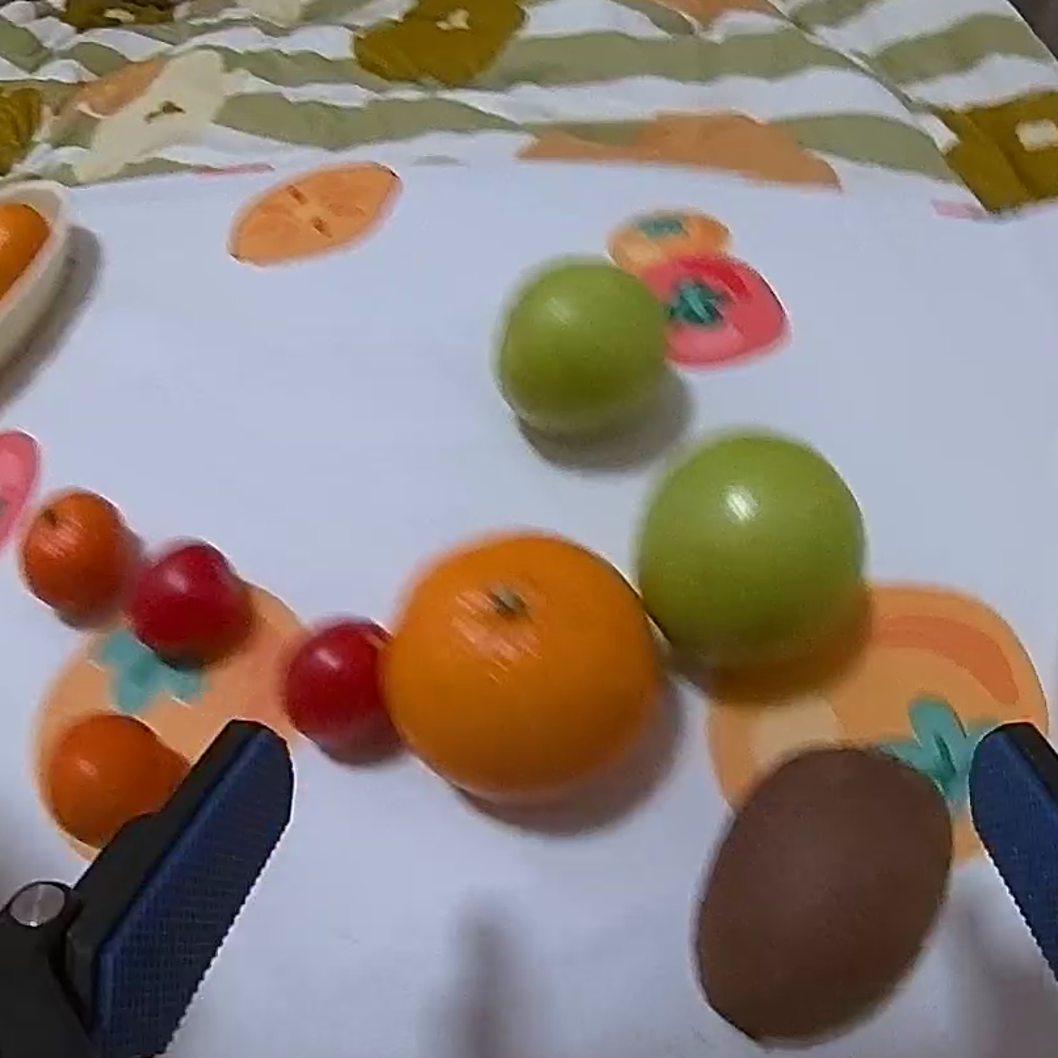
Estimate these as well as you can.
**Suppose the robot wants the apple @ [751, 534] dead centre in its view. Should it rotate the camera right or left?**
right

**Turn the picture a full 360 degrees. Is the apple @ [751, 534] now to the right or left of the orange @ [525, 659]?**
right

